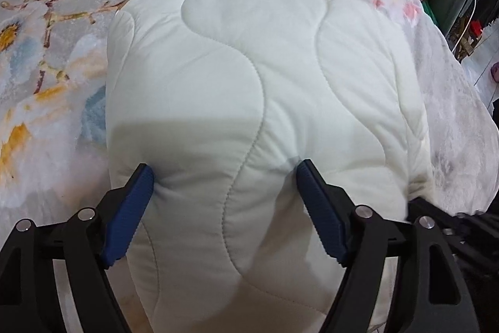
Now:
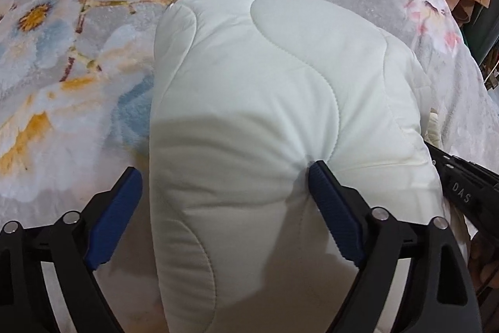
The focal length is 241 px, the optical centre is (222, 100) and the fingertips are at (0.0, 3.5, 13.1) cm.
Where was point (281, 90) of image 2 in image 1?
[203, 80]
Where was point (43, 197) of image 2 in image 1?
[31, 200]
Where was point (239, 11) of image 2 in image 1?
[171, 9]
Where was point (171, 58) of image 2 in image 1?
[115, 62]
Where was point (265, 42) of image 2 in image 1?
[193, 33]
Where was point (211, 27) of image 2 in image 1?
[145, 29]
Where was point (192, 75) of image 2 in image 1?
[129, 76]
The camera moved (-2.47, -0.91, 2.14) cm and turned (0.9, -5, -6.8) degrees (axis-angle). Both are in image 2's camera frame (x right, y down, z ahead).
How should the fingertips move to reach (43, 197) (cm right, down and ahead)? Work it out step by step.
Match in image 1: (31, 200)
Lens distortion: too large to triangulate
Estimated depth ≈ 17.2 cm
Right of the camera ≈ -17.4 cm
Down from the camera ≈ 9.4 cm
From the fingertips = (right, down, depth) - fingertips = (-17.4, 9.4, 17.2) - (0.0, 3.5, 13.1) = (-17.4, 5.9, 4.1) cm
Between the fingers? no
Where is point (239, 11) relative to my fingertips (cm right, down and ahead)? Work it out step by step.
Match in image 1: (171, 9)
Lens distortion: too large to triangulate
Estimated depth ≈ 15.0 cm
Right of the camera ≈ 1.1 cm
Down from the camera ≈ -5.9 cm
From the fingertips = (right, down, depth) - fingertips = (1.1, -5.9, 15.0) - (0.0, 3.5, 13.1) = (1.1, -9.4, 1.9) cm
Between the fingers? no
